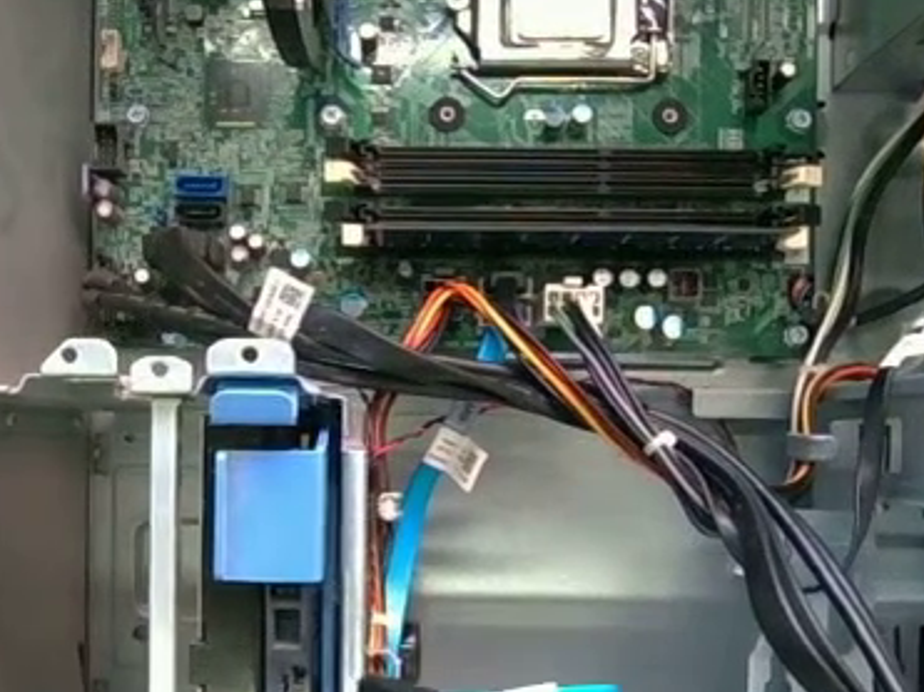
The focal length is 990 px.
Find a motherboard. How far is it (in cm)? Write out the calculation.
Location: (509, 70)
Edge pixels: (95, 104), (815, 104)
Span in the image = 815 - 95 = 720 px
Real span ≈ 24.2 cm
Depth = focal length * real span / span in the image = 990 * 24.2 / 720 = 33.3 cm
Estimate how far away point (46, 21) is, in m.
0.290
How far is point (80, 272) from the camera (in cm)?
32.3
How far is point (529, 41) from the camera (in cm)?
32.6
